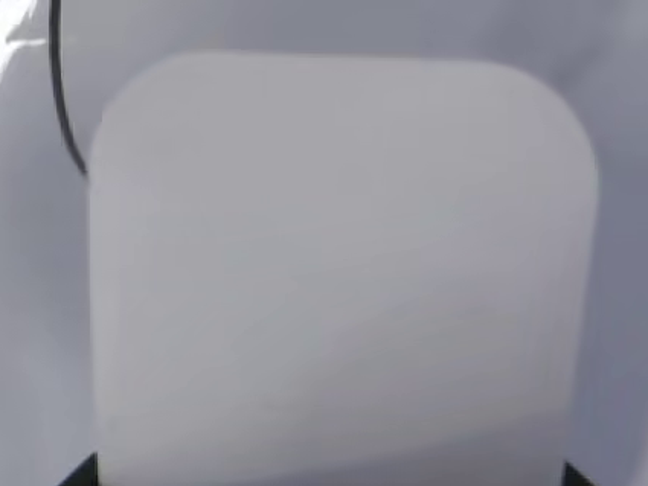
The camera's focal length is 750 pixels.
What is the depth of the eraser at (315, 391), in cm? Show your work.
True size: about 6.2 cm
Endpoints: (95, 391), (571, 391)
Apparent size = 571 - 95 = 476 px
Distance = focal length * true size / apparent size = 750 * 6.2 / 476 = 9.8 cm
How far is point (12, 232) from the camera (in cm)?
19.4
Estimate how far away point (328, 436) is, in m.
0.10
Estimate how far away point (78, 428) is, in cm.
20.4
